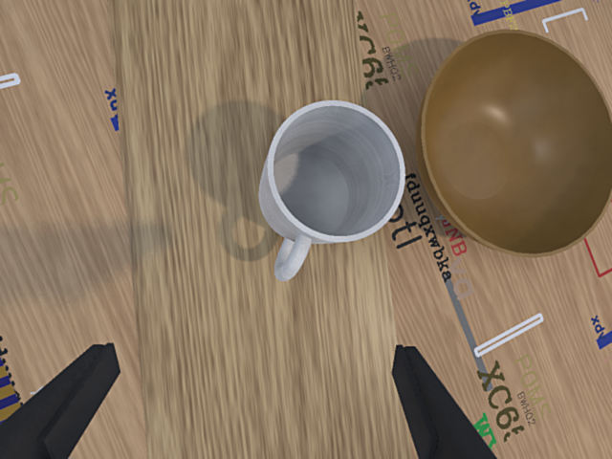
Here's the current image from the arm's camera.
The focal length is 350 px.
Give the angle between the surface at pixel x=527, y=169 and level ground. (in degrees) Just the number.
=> 33
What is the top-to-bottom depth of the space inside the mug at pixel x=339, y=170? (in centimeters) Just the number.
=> 9.0
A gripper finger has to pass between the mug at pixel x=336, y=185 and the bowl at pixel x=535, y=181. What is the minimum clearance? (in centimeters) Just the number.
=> 3.6
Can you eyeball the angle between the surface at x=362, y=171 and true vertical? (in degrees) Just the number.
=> 1
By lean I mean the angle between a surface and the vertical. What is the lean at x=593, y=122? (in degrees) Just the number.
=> 18
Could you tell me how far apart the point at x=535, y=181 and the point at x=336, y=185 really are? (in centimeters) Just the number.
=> 19.7
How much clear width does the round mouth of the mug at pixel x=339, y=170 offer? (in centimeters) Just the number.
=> 7.8
